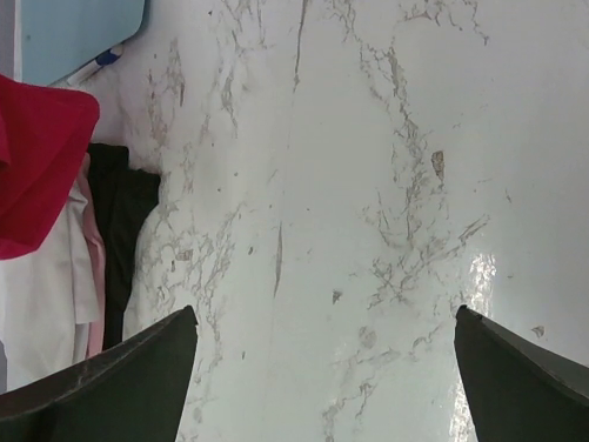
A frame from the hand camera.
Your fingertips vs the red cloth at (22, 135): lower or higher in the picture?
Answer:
lower
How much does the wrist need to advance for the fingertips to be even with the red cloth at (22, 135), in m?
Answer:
0.172
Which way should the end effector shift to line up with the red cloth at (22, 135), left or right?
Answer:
left
